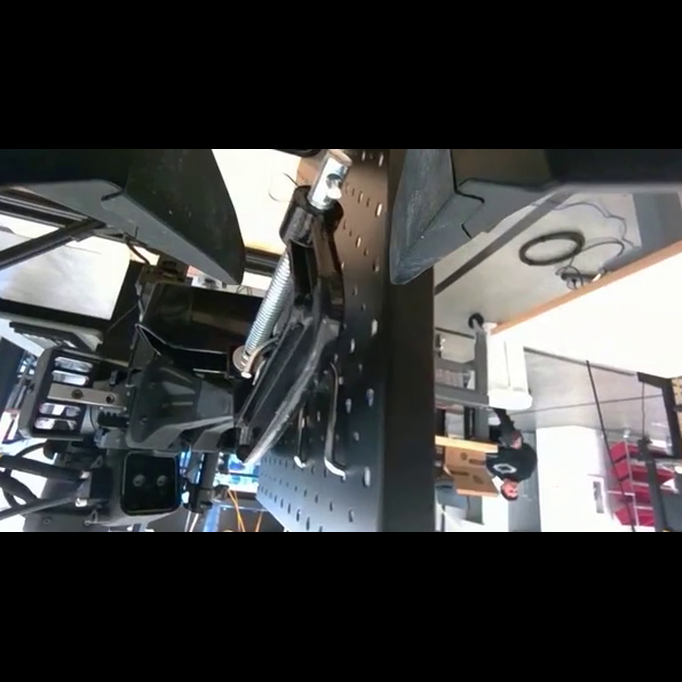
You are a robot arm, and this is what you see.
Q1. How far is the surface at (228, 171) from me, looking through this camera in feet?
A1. 1.8

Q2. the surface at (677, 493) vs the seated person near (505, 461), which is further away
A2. seated person near (505, 461)

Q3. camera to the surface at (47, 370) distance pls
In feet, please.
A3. 0.8

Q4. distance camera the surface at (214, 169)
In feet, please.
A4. 0.3

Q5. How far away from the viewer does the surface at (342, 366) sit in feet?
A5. 0.5

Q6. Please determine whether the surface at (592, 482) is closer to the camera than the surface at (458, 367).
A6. No.

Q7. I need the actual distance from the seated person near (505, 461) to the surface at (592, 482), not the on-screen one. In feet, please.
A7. 8.5

